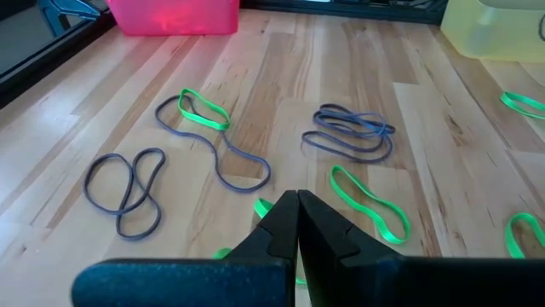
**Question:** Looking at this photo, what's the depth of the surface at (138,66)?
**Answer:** 343 millimetres

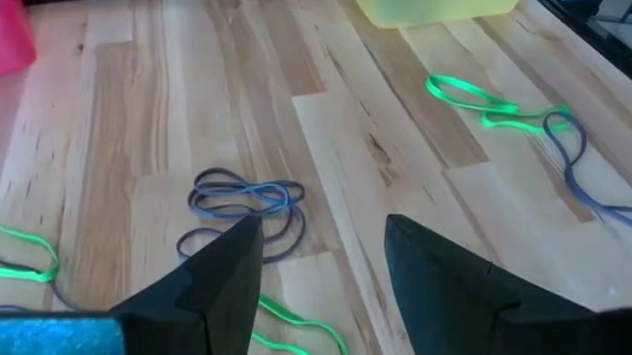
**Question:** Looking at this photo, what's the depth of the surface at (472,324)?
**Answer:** 67 millimetres

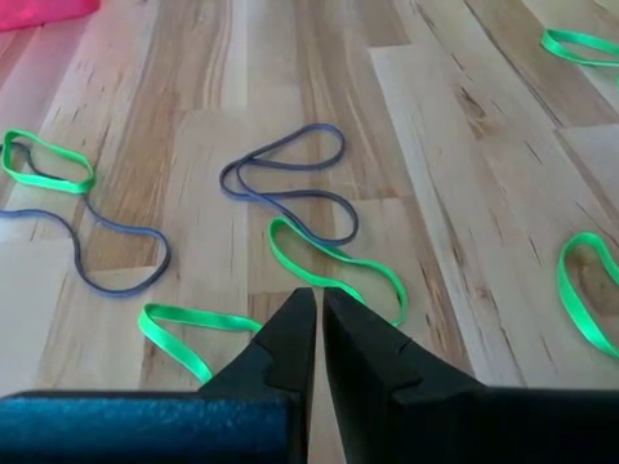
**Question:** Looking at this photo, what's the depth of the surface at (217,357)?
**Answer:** 168 millimetres

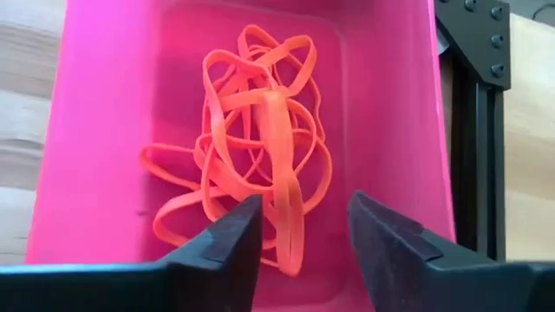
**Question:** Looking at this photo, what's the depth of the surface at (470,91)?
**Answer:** 171 millimetres

